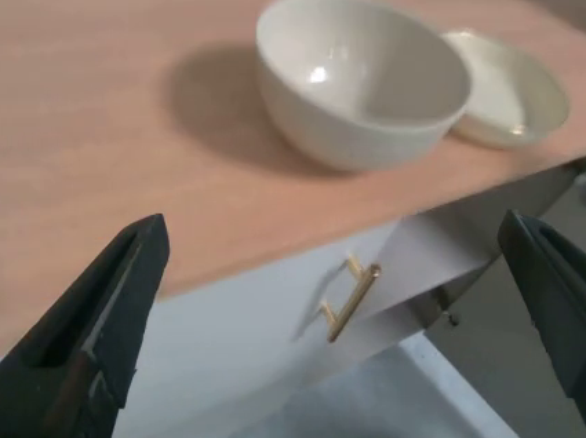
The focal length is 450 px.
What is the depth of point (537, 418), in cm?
85.7
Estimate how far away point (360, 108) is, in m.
0.346
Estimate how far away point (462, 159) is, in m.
0.337
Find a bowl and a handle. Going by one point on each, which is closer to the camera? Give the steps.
Bowl: pixel (364, 77), depth ≈ 34.5 cm
Handle: pixel (364, 276), depth ≈ 39.4 cm
Comparison: 34.5 < 39.4
Closer to the camera: bowl
